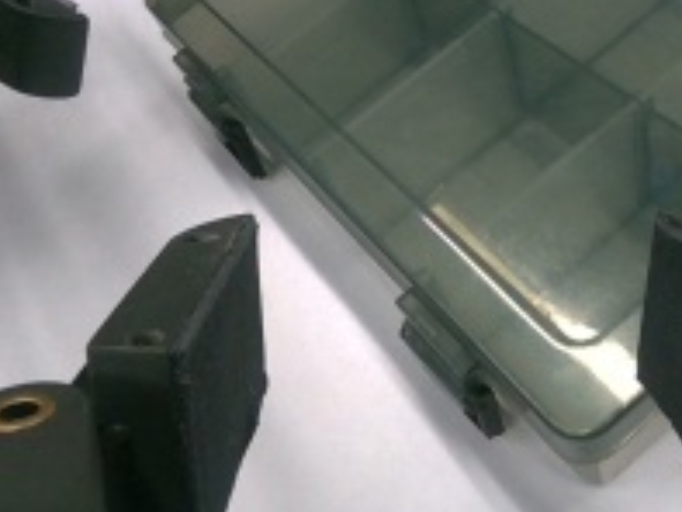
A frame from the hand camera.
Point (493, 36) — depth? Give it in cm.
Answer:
19.5 centimetres.
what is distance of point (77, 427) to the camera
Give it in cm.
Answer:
7.0 centimetres.
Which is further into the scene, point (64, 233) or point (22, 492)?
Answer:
Point (64, 233).
